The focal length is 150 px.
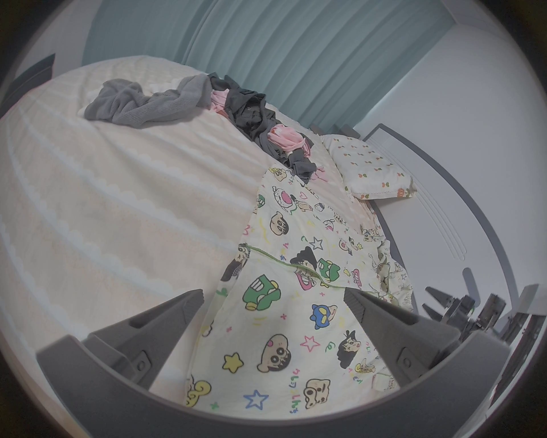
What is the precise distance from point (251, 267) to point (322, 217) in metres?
0.225

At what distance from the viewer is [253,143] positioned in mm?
387

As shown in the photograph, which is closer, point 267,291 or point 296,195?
point 267,291

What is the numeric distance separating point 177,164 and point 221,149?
11.5 cm

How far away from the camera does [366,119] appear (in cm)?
109.4

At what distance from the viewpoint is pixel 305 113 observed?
1210 millimetres

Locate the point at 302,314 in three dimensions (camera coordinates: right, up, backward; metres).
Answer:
(0.041, -0.132, -0.178)

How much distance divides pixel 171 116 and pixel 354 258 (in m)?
0.509

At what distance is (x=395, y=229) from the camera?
608mm

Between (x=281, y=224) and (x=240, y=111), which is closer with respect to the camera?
(x=281, y=224)

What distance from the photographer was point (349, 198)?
0.586 metres

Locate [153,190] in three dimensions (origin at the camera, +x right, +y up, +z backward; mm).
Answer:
(-156, 38, -161)

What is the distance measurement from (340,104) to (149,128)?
5.182 feet

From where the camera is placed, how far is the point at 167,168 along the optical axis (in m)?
0.187

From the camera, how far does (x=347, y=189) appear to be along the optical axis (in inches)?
24.07

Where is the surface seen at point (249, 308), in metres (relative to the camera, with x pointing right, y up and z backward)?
(-0.025, -0.100, -0.148)

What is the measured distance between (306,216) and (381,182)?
0.570 meters

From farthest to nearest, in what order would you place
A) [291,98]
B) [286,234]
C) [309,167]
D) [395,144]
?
[291,98] → [395,144] → [309,167] → [286,234]

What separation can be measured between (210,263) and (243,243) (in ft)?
0.170

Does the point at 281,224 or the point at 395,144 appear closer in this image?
the point at 281,224

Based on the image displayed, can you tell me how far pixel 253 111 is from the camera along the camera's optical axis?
0.360 meters

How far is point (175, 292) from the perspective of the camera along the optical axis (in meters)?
0.122

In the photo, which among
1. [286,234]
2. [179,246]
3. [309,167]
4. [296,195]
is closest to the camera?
[179,246]
